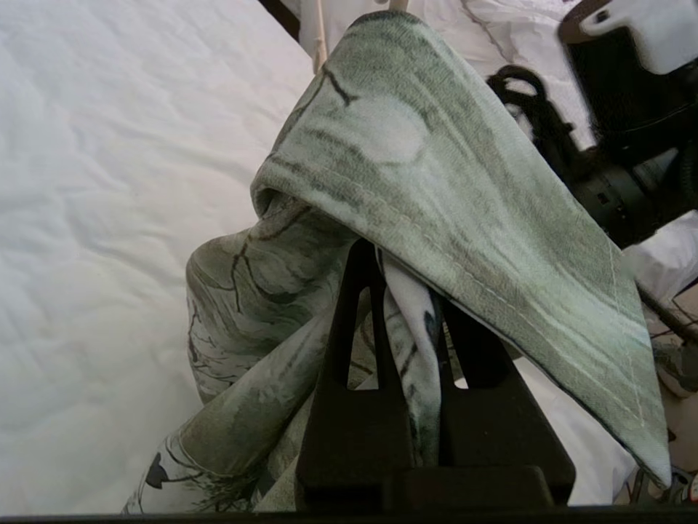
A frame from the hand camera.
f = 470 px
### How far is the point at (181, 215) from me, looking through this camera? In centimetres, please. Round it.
Around 49 centimetres

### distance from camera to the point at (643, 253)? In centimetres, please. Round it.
Around 100 centimetres

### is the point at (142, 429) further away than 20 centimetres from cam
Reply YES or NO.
YES

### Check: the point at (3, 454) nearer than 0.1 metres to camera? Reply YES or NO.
NO

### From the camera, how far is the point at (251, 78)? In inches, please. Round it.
Around 27 inches

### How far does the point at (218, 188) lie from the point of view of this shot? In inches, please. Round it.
Around 21 inches

